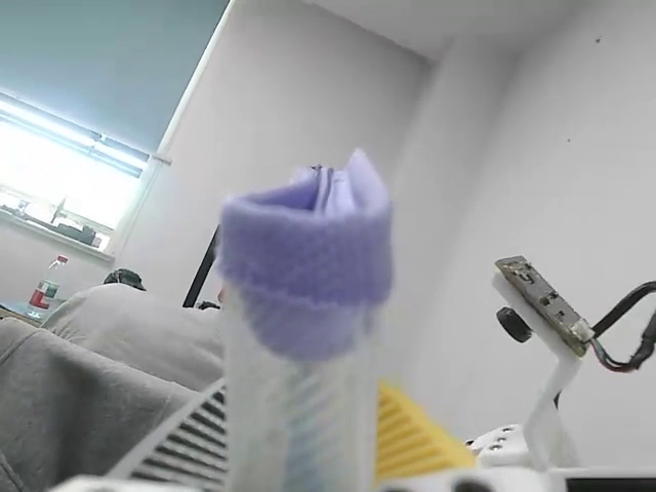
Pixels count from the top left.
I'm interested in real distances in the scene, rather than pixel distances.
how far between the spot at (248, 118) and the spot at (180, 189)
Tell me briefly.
Close to 0.50 m.
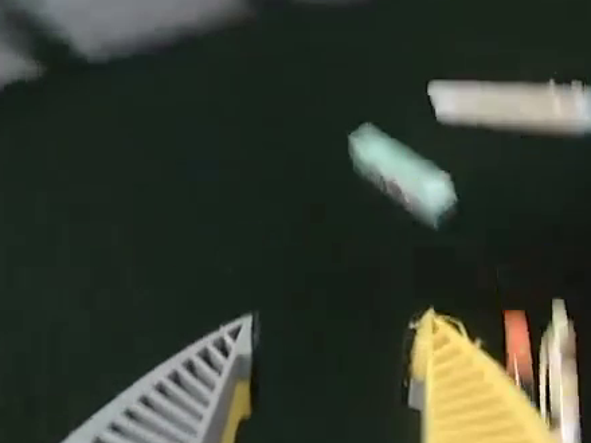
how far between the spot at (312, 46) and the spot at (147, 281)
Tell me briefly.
Close to 0.19 m.
